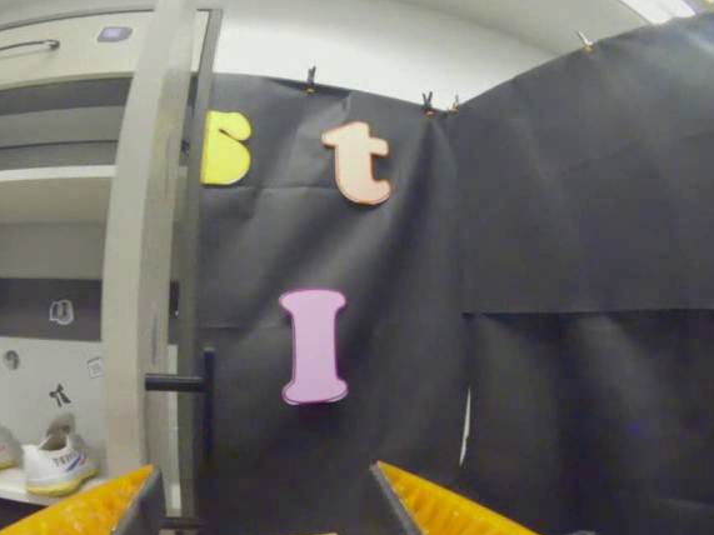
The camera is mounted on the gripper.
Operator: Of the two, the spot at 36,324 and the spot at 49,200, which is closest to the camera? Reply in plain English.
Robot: The spot at 49,200 is nearer.
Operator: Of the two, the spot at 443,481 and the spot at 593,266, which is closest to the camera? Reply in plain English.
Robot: The spot at 593,266 is nearer.
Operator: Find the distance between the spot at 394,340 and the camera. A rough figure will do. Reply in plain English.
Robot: Around 104 cm.
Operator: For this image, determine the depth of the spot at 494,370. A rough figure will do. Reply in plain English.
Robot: The spot at 494,370 sits about 100 cm away.
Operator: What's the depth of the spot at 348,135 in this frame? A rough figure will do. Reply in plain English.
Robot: Its depth is about 109 cm.
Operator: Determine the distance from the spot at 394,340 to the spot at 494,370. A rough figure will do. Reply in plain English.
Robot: The distance is about 29 cm.
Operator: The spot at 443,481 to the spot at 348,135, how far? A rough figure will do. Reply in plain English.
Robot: I get 118 cm.
